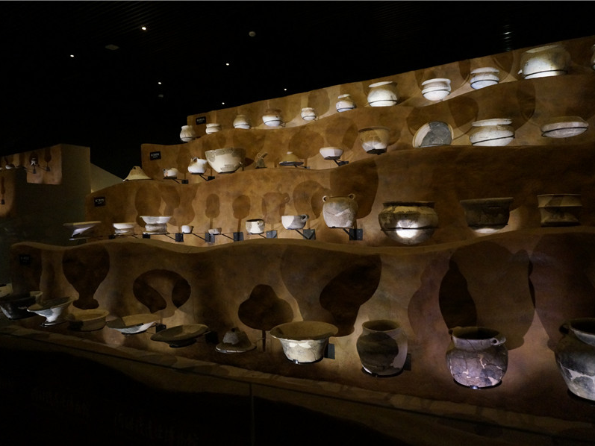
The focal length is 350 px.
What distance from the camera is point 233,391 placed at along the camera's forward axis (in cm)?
142

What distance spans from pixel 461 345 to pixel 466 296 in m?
0.45

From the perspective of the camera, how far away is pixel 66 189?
5297 mm

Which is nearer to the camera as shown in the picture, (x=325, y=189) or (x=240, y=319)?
(x=240, y=319)

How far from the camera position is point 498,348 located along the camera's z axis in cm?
165

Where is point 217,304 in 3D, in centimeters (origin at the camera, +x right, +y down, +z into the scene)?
(-61, 62, 265)

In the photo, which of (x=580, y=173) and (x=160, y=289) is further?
(x=160, y=289)

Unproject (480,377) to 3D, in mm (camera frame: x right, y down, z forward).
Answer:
(831, 701, 1620)

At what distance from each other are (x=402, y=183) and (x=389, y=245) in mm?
512

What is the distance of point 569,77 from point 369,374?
9.52 ft

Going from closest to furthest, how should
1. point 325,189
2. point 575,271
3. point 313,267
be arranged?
point 575,271 < point 313,267 < point 325,189

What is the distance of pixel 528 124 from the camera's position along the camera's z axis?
304cm

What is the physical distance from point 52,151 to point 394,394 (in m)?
6.30

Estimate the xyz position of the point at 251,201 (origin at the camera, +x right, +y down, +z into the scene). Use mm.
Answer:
(-495, -232, 3814)

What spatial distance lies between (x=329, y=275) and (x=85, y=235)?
3.11m

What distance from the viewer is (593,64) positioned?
3.11 m

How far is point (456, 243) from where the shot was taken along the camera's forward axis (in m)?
2.08

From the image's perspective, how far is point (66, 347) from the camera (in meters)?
1.84

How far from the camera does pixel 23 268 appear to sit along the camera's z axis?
3.52 metres

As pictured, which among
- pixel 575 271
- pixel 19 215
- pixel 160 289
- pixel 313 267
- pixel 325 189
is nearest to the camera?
pixel 575 271

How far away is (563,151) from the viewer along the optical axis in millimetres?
2426

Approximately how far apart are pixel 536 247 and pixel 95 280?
3369mm

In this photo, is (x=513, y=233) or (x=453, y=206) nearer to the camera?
(x=513, y=233)
